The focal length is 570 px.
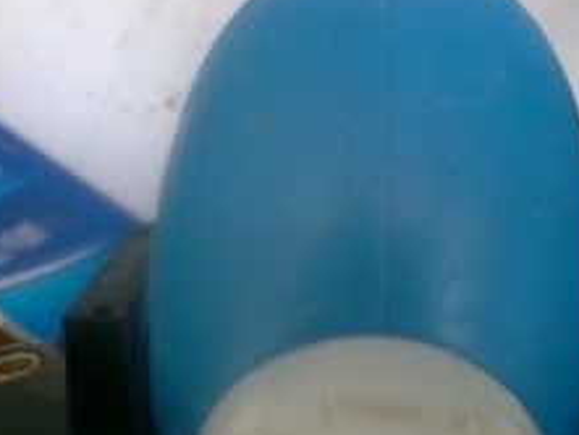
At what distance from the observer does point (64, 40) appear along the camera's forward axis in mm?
383

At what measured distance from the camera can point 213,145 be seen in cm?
7.7

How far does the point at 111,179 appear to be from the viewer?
40.2 cm

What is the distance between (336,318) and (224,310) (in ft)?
0.05

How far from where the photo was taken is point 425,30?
7.7 cm

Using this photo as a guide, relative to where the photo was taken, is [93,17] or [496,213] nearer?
[496,213]

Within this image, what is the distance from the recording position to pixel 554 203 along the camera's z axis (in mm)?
72

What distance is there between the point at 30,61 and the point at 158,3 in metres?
0.10

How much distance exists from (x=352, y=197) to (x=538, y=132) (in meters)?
0.03

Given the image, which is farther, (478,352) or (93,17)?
(93,17)

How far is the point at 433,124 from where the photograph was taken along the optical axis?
0.233 ft

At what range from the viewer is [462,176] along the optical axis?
0.07 metres

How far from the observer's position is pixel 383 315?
67 millimetres

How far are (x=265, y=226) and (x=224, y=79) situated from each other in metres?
0.02

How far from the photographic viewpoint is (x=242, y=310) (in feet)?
0.23

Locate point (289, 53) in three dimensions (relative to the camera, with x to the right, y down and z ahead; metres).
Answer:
(0.000, -0.022, 0.078)

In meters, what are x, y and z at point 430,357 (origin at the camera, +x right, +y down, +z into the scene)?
(0.016, 0.016, 0.063)

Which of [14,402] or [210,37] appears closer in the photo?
[14,402]

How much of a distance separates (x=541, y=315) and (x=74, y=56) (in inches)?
14.98

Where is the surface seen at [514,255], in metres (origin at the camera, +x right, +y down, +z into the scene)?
(0.027, 0.005, 0.069)
